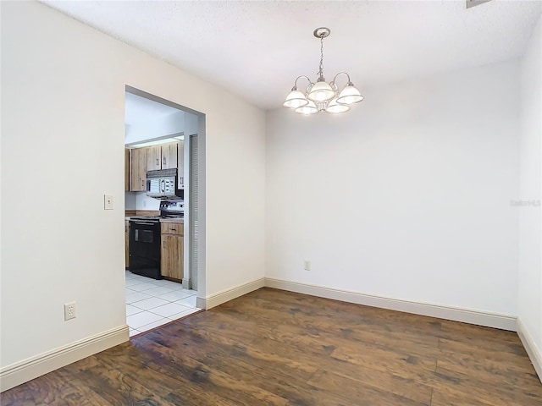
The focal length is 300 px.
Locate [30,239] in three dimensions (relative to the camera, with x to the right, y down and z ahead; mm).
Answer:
(-1562, 239, 1973)

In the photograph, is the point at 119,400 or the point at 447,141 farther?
the point at 447,141

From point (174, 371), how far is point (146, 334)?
737mm

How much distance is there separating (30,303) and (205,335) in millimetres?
1306

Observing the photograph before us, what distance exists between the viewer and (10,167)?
1881 mm

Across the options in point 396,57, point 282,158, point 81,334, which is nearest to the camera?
point 81,334

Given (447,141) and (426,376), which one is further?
(447,141)

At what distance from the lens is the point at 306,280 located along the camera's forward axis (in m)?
3.90

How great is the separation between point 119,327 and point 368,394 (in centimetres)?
194

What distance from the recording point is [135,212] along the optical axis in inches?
236

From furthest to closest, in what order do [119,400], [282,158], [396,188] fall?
[282,158], [396,188], [119,400]

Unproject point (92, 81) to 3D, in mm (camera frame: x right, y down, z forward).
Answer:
(-1347, -918, 2299)

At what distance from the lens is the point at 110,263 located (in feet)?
7.98

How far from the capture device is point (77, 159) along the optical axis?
221 centimetres

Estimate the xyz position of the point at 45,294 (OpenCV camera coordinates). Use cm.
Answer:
(-151, 62, 204)

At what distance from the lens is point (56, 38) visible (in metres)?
2.10

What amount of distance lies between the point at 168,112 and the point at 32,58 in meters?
2.51

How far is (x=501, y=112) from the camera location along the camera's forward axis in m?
2.81

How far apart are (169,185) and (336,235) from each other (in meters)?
2.87

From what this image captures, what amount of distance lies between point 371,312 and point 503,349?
1.14 meters

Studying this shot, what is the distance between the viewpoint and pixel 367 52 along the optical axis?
8.66ft

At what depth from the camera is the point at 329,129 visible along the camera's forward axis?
12.3 ft

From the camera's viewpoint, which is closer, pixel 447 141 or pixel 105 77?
pixel 105 77
